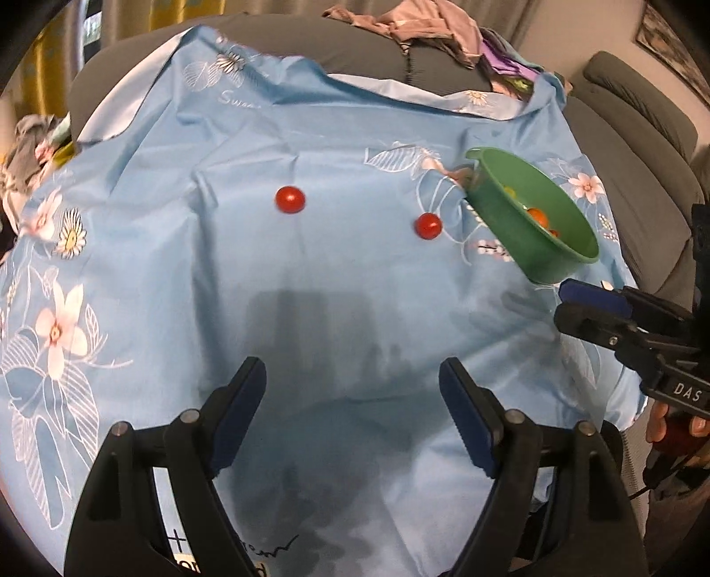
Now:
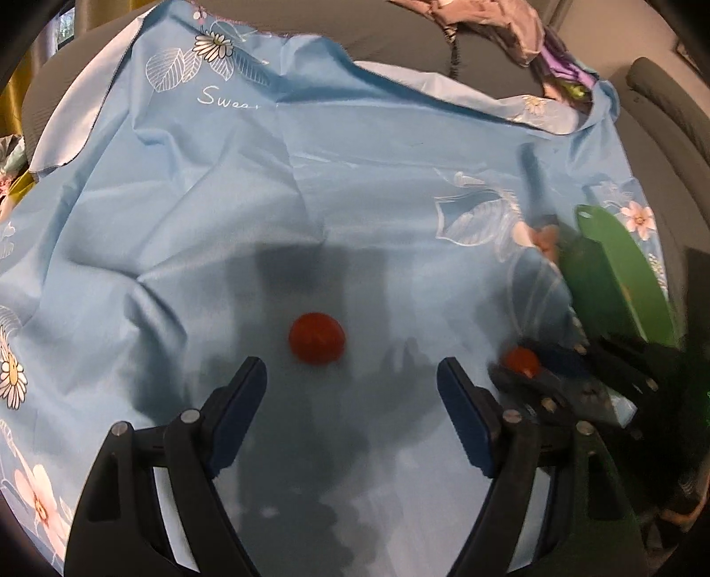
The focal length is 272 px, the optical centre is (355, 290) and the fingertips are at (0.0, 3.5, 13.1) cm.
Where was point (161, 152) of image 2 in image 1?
[196, 129]
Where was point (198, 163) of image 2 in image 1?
[225, 132]
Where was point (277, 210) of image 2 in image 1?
[277, 165]
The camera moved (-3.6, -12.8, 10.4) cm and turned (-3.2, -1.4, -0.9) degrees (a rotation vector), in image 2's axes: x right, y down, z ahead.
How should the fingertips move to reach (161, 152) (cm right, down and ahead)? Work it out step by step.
Same point in image 1: (196, 129)
Lens distortion: too large to triangulate
Estimated depth ≈ 18.7 cm
Right of the camera ≈ -18.8 cm
Down from the camera ≈ -13.3 cm
From the fingertips = (right, down, depth) − fingertips = (-18.8, -13.3, 18.7) − (0.0, 3.5, 13.1) = (-18.8, -16.8, 5.6) cm
Between the fingers? no
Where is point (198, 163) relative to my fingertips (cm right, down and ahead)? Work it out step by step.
Same point in image 1: (225, 132)
Lens distortion: too large to triangulate
Estimated depth ≈ 18.4 cm
Right of the camera ≈ -13.3 cm
Down from the camera ≈ -10.7 cm
From the fingertips = (right, down, depth) − fingertips = (-13.3, -10.7, 18.4) − (0.0, 3.5, 13.1) = (-13.3, -14.2, 5.3) cm
Between the fingers? no
